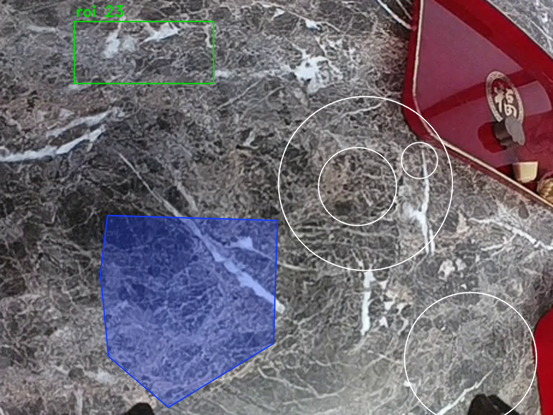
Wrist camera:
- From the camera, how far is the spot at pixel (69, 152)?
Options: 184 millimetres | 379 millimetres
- 184 millimetres
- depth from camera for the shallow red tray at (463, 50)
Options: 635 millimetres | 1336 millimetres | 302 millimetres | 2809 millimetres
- 302 millimetres
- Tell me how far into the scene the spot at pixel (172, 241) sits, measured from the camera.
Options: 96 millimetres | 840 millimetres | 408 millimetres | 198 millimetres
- 198 millimetres
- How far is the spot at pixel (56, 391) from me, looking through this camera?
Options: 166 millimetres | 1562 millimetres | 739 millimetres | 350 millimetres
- 166 millimetres
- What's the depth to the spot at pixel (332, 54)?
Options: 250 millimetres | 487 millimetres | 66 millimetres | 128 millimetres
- 250 millimetres
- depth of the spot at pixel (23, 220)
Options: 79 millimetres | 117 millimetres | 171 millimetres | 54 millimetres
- 171 millimetres
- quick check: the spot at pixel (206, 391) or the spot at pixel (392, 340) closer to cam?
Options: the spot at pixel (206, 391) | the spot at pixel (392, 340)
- the spot at pixel (206, 391)
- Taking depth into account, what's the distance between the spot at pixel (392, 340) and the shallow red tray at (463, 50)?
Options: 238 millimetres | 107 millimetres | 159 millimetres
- 238 millimetres
